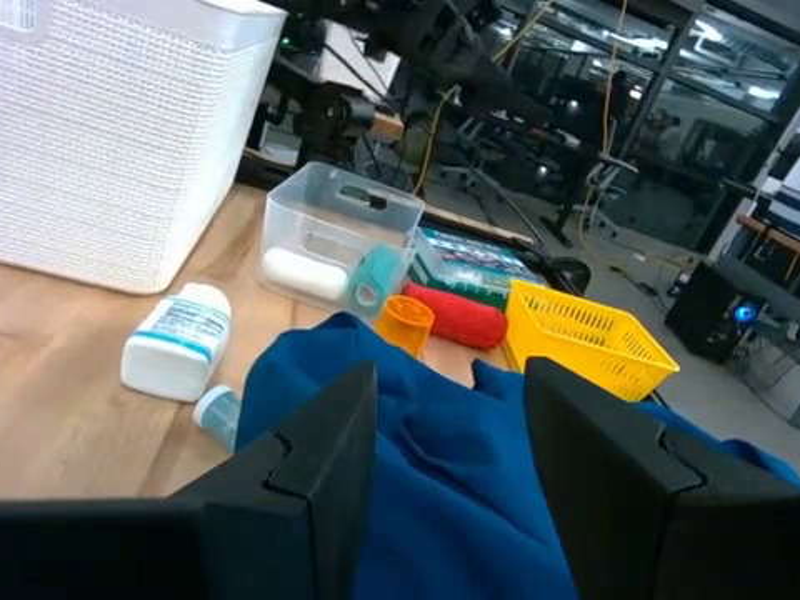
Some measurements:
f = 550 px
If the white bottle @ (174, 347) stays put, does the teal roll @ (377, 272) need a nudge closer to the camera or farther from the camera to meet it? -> Closer
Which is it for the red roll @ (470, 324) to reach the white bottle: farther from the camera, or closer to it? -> Closer
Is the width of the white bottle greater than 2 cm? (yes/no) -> Yes
